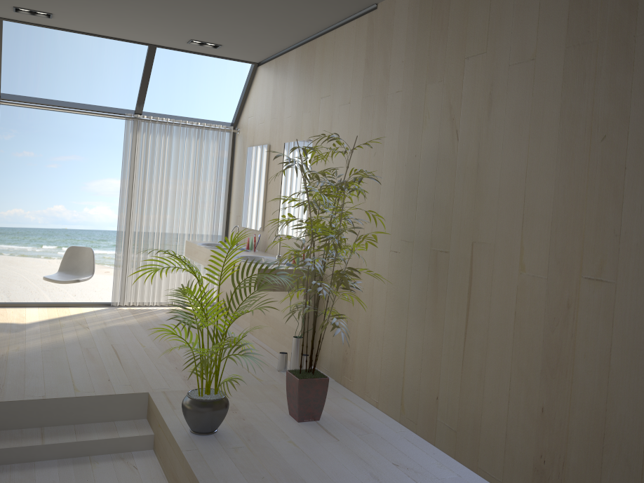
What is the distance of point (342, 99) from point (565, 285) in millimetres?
2574

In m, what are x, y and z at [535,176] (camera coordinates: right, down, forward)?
(1.01, -0.31, 2.90)

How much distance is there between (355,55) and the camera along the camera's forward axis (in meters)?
4.60

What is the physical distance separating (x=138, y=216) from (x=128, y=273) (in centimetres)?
63

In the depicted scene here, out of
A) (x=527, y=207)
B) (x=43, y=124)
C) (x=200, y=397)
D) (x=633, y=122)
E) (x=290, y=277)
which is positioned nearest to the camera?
(x=633, y=122)

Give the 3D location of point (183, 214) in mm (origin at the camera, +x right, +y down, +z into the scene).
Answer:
(-1553, -301, 6979)

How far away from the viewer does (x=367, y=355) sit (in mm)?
4260

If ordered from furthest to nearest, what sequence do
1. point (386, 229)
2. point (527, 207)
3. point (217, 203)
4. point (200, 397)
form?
point (217, 203), point (386, 229), point (200, 397), point (527, 207)

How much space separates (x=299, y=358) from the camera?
469 cm

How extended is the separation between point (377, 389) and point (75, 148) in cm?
1404

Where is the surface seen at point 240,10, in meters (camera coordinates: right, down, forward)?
(-0.63, -1.80, 4.74)

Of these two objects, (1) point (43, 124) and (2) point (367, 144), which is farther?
(1) point (43, 124)

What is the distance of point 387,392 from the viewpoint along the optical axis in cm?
402

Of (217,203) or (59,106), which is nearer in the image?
(59,106)

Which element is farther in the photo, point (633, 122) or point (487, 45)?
point (487, 45)

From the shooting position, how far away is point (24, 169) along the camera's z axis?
15.6m

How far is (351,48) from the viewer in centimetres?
467

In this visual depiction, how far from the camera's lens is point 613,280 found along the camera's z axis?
2506 millimetres

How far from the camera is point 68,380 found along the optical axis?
4223 mm

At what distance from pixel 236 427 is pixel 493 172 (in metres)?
2.01

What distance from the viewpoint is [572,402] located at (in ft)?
8.79

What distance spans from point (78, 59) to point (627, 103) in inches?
624

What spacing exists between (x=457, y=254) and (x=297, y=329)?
76.8 inches
